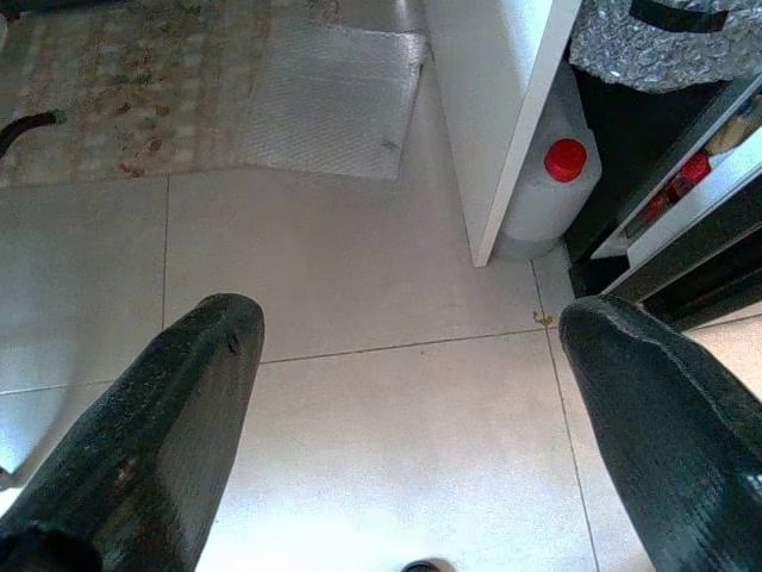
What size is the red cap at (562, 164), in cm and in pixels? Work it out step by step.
Actual span: about 4.3 cm
Endpoints: (556, 178), (575, 140)
Apparent span = sqrt((575 - 556)^2 + (178 - 140)^2) = 42 px
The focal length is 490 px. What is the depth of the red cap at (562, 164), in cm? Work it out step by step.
Distance from the camera = focal length * actual span / apparent span = 490 * 4.3 / 42 = 50.2 cm
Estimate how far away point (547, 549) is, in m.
0.609
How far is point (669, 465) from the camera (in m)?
0.068
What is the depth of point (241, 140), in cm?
81.1
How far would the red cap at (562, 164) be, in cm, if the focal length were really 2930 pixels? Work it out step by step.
Distance from the camera = focal length * actual span / apparent span = 2930 * 4.3 / 42 = 300.0 cm
